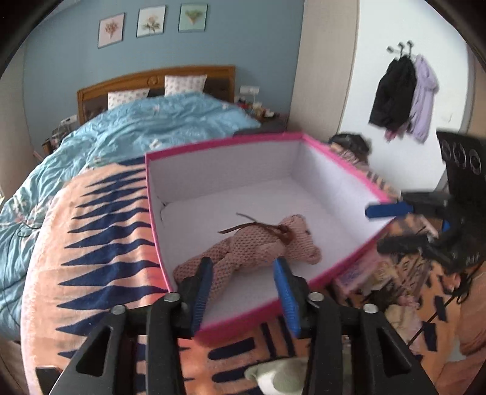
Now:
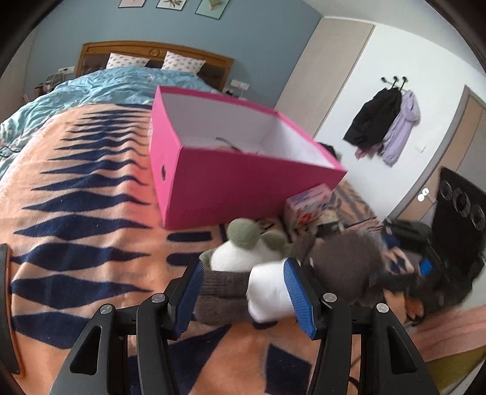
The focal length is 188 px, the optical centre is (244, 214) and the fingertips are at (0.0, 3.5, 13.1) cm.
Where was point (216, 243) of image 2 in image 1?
[260, 354]
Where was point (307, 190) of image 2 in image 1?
[356, 262]
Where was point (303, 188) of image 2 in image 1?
[351, 260]
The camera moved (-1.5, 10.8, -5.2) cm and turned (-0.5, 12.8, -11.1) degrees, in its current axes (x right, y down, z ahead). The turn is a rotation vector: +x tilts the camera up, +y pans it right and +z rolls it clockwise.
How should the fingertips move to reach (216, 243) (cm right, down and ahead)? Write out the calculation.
Same point in image 1: (260, 354)
Lens distortion: too large to triangulate
Estimated depth ≈ 21.1 cm
Right of the camera ≈ -3.2 cm
Down from the camera ≈ 3.4 cm
From the fingertips = (right, down, depth) − fingertips = (-3.2, 3.4, 21.1) − (0.0, 3.5, 13.1) = (-3.2, -0.1, 8.0) cm
Between the fingers? no
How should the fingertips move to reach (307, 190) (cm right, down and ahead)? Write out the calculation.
Same point in image 1: (356, 262)
Lens distortion: too large to triangulate
Estimated depth ≈ 26.4 cm
Right of the camera ≈ 9.3 cm
Down from the camera ≈ -3.5 cm
From the fingertips = (right, down, depth) − fingertips = (9.3, -3.5, 26.4) − (0.0, 3.5, 13.1) = (9.3, -7.0, 13.3) cm
Between the fingers? no
